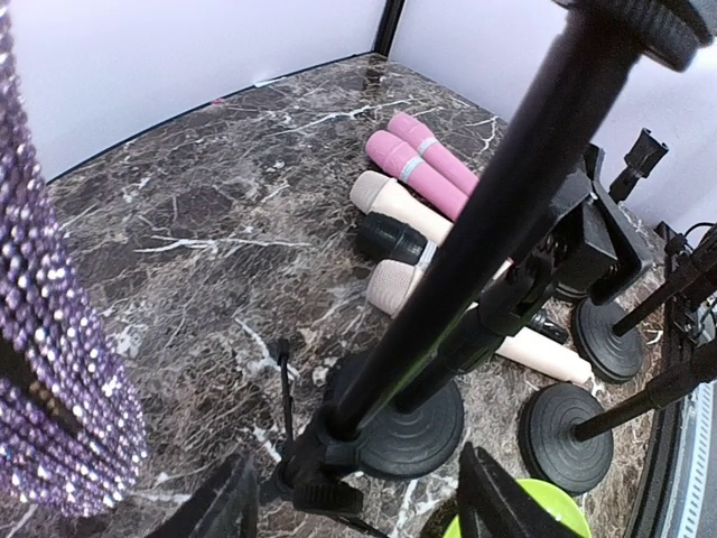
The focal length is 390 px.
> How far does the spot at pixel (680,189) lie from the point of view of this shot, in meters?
0.549 m from the camera.
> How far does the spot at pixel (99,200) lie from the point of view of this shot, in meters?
0.348 m from the camera.
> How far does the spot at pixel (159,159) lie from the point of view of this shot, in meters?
0.401 m from the camera.
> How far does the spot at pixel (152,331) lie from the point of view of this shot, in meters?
0.281 m from the camera.
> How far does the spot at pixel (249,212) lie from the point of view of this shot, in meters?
0.380 m from the camera.
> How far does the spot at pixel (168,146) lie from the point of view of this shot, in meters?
0.420 m from the camera.
